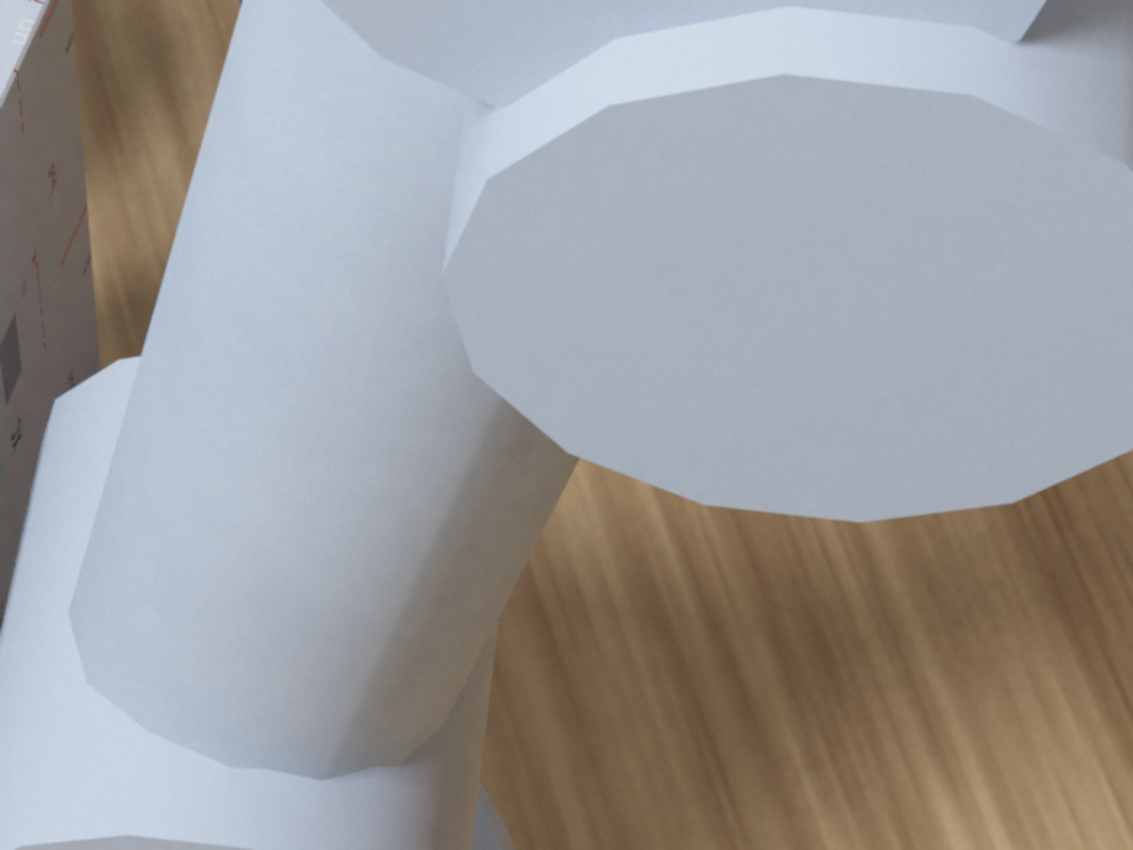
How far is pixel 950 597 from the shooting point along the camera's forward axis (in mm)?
918

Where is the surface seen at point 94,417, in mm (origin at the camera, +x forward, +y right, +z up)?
(717, -100, 2)

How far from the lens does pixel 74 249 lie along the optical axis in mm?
820

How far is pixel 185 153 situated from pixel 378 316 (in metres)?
0.463

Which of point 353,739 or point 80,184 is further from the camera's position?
point 80,184

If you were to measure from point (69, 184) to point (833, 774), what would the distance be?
0.832 feet

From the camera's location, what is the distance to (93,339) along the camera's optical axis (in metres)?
0.866

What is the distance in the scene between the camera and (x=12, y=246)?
0.762m

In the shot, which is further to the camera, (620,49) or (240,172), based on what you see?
(240,172)

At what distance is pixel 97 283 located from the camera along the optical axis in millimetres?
953

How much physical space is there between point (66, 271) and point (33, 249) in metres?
0.037

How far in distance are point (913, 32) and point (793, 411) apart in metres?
0.076

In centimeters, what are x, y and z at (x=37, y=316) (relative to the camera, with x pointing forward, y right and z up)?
(80.1, -12.5, 2.5)

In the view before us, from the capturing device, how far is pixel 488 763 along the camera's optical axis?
0.881m

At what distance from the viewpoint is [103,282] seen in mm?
953

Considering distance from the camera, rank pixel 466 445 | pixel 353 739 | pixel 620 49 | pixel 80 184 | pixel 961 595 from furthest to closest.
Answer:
pixel 961 595
pixel 80 184
pixel 353 739
pixel 466 445
pixel 620 49

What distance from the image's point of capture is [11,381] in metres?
0.793

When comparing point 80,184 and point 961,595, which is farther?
point 961,595

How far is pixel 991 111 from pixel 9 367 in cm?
40.7

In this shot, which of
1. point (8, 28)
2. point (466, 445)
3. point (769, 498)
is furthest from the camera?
point (8, 28)

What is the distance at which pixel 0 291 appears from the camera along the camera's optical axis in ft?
2.499

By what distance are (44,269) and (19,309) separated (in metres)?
0.018

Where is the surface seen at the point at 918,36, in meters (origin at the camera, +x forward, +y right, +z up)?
(0.427, 0.044, 0.049)
